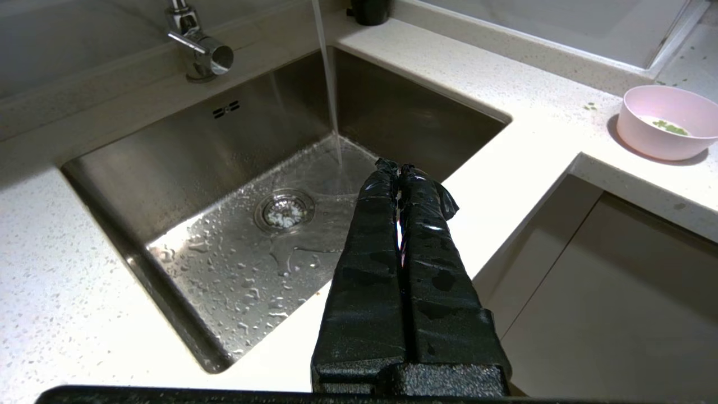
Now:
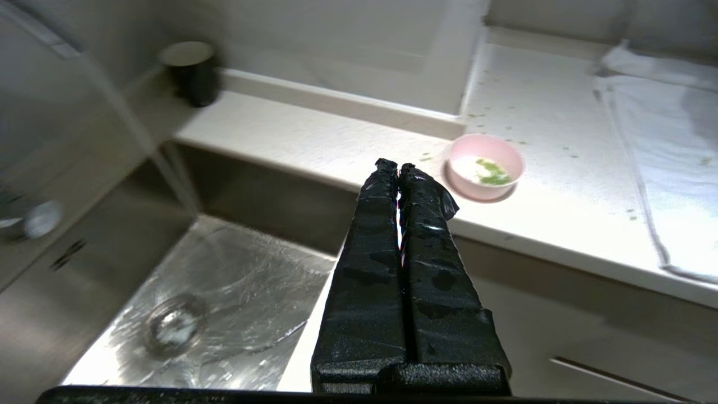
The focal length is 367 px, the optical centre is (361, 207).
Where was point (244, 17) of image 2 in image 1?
out of view
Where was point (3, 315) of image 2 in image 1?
[170, 134]
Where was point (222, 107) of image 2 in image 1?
[387, 28]
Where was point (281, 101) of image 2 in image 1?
[443, 34]
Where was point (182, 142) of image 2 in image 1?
[343, 48]
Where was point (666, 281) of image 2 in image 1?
out of view
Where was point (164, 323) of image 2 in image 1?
[275, 207]
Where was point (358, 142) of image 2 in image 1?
[515, 79]
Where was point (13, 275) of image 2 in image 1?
[186, 105]
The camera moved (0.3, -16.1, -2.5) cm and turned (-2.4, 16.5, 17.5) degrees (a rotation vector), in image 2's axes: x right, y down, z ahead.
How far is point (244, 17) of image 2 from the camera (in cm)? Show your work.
Match in image 1: out of view, so can't triangulate
Depth: about 63.5 cm
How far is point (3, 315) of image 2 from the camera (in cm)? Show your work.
Match in image 1: (170, 134)
Lens distortion: small
With the camera's turn undone = (170, 134) rotated by (2.4, -16.5, -17.5) degrees = (-15, 193)
Parallax in y = 193 - 315 = -122 px
Pixels from centre = 193 - 207 = -14 px
Depth = (focal length * move down - pixels from centre * move ahead) / parallax = (367 * (-16.1) - (-14) * (-2.5)) / (-122) = (-5908.7 - 35) / (-122) = -5943.7 / (-122) = 48.7 cm
